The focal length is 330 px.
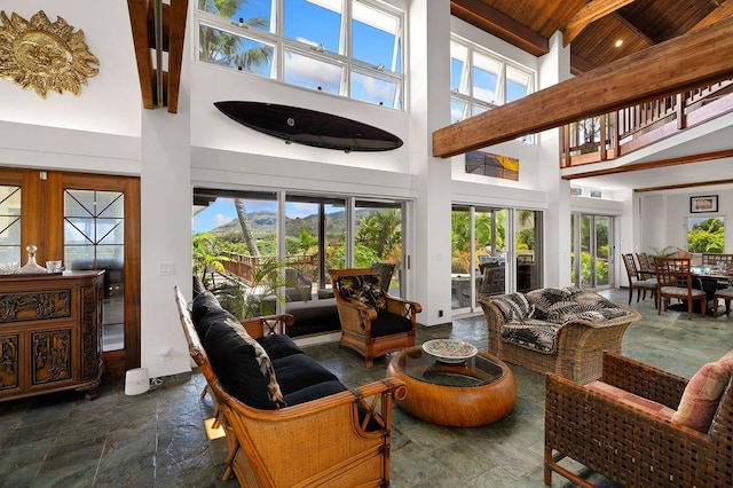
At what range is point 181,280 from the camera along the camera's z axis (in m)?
3.45

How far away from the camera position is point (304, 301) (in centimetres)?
442

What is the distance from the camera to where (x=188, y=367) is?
3490mm

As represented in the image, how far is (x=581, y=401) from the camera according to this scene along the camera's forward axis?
1.78 m

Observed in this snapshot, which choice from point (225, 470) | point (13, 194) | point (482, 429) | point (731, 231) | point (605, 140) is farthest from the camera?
point (731, 231)

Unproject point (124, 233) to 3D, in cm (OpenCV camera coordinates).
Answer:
(-255, -11, 349)

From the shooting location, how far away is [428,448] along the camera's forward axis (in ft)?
7.41

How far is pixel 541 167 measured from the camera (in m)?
7.30

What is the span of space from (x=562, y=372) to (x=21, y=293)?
15.7 feet

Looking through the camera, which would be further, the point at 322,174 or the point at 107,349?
the point at 322,174

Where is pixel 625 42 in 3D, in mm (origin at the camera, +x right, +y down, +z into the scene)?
(6311, -4890, 8055)

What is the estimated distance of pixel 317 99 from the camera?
4730 millimetres

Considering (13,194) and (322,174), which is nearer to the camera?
(13,194)

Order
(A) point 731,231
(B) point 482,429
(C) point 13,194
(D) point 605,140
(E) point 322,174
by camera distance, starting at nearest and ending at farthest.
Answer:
1. (B) point 482,429
2. (C) point 13,194
3. (E) point 322,174
4. (D) point 605,140
5. (A) point 731,231

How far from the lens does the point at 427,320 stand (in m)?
5.25

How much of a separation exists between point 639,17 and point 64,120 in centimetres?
1075

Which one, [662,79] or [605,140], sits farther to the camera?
[605,140]

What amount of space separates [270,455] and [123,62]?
402cm

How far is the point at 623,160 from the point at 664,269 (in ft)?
7.10

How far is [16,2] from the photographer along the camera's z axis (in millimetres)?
2998

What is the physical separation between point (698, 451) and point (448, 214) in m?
4.28

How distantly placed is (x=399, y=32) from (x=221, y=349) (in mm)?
5906

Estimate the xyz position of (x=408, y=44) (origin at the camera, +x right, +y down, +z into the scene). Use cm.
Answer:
(71, -338, 560)
